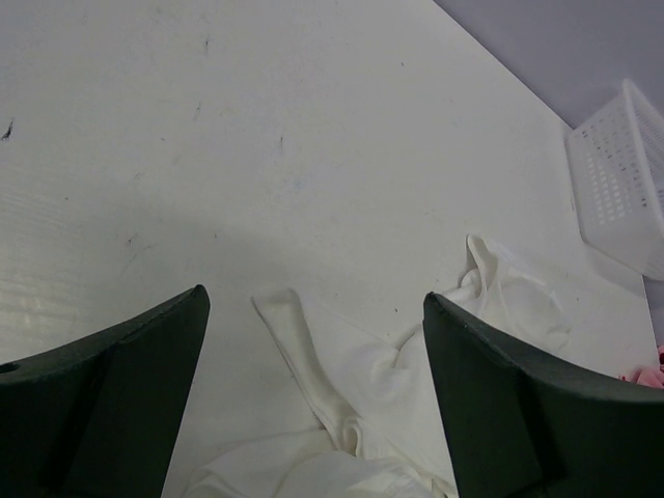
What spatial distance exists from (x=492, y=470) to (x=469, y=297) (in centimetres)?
33.0

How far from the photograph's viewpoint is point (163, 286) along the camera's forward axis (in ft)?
0.763

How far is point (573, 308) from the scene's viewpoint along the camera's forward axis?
0.527 m

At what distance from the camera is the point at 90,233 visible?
0.713 ft

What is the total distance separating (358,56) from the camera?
0.395 meters

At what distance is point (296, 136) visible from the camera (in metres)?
0.321

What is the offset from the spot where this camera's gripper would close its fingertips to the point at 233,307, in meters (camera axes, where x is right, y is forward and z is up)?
(-0.055, 0.105, -0.017)

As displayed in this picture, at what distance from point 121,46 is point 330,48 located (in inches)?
7.34

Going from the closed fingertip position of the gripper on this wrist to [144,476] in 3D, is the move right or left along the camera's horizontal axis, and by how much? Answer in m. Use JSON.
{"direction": "left", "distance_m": 0.041}

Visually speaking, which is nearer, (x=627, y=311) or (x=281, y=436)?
(x=281, y=436)

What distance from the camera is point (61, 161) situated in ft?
0.715

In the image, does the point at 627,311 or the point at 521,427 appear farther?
the point at 627,311

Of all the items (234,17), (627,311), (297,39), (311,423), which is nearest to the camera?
(311,423)

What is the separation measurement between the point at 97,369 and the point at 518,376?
0.082 metres

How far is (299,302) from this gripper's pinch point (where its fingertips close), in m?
0.137

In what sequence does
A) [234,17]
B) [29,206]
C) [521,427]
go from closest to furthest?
1. [521,427]
2. [29,206]
3. [234,17]

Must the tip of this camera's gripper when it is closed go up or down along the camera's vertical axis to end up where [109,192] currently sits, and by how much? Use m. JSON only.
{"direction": "up", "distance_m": 0.051}

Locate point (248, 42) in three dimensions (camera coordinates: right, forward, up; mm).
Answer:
(-65, 317, 165)

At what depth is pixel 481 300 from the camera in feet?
1.346

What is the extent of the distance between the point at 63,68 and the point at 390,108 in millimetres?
278

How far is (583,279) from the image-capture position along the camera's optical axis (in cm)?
56.8

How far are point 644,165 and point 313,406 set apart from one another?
542 mm

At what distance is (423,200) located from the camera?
397mm

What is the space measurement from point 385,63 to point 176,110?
0.790ft

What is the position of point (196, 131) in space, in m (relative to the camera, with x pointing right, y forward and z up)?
(-0.090, 0.271, 0.081)

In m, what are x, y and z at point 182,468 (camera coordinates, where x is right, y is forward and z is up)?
(-0.079, 0.214, -0.115)

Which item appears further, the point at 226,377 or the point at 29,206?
the point at 226,377
